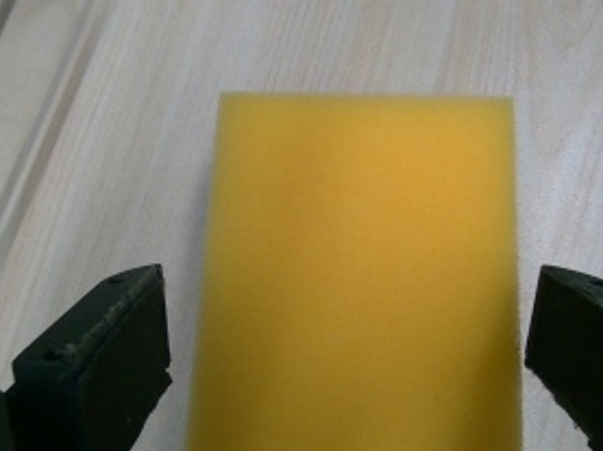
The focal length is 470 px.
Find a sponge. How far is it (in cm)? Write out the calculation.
Position in the image: (358, 303)
Endpoints: (201, 308), (514, 308)
Apparent size = 514 − 201 = 313 px
Physical size ≈ 6.7 cm
Depth = focal length × physical size / apparent size = 470 × 6.7 / 313 = 10.1 cm
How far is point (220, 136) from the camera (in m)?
0.111
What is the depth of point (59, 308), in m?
0.140
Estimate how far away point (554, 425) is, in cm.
12.7
